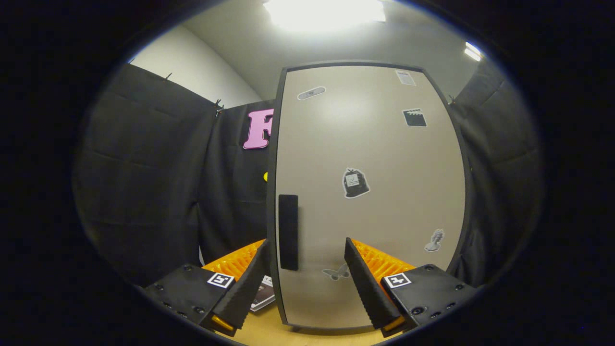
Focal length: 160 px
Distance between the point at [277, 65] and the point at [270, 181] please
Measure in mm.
approx. 2418 mm
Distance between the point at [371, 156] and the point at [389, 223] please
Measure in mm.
approx. 126 mm
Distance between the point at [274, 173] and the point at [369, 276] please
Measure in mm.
approx. 230 mm
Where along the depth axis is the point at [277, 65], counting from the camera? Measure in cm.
approx. 169.0 cm
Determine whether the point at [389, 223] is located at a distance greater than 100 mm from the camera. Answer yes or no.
yes
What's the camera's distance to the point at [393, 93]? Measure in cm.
approx. 23.2 cm
